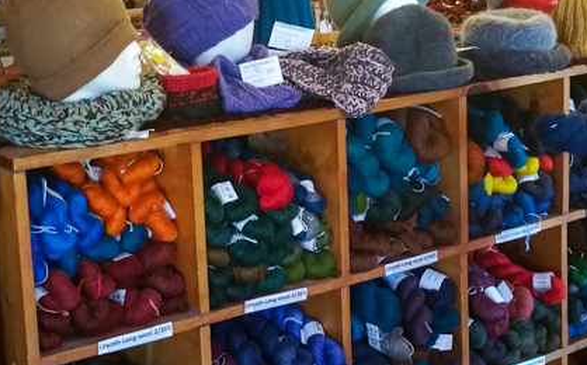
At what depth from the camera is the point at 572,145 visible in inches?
84.2

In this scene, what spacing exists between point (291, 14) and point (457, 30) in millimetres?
706

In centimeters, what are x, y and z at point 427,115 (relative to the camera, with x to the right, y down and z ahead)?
(30, -15, 262)

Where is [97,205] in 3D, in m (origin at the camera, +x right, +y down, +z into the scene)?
(-0.36, 0.04, 2.25)

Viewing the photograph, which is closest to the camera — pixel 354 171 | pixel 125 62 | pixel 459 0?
pixel 125 62

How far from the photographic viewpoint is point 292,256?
2.43m

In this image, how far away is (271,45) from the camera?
8.42 feet

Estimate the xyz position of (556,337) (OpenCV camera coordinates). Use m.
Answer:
(0.65, 0.38, 2.89)

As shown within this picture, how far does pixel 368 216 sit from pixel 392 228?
0.20 ft

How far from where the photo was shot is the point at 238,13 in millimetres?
2345

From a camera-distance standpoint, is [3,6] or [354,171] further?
[354,171]

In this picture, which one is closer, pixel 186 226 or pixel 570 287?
pixel 186 226

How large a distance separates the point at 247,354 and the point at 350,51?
0.66 meters

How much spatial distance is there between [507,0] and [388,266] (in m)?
0.81

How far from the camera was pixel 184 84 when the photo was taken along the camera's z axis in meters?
2.24

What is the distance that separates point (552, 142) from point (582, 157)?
2.65 ft

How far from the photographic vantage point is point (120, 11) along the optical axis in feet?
7.06

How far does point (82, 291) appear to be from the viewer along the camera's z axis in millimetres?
2269

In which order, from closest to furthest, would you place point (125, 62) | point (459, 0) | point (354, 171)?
point (125, 62)
point (354, 171)
point (459, 0)

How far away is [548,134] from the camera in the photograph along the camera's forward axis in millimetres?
2185

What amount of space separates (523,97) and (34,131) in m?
1.30

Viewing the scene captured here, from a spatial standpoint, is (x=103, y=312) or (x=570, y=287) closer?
(x=103, y=312)

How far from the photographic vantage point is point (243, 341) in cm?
252
